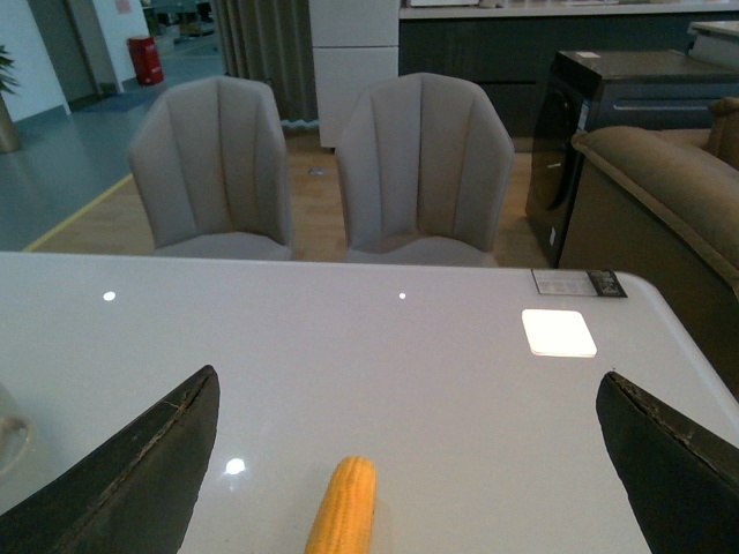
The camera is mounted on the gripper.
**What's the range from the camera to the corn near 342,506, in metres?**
~0.375 metres

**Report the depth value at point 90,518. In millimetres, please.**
~61 millimetres

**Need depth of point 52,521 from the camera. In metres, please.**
~0.060 metres

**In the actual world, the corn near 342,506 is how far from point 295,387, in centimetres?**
~21.3 centimetres

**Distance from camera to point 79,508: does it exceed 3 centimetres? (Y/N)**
Y

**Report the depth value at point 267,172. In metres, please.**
~1.255 metres

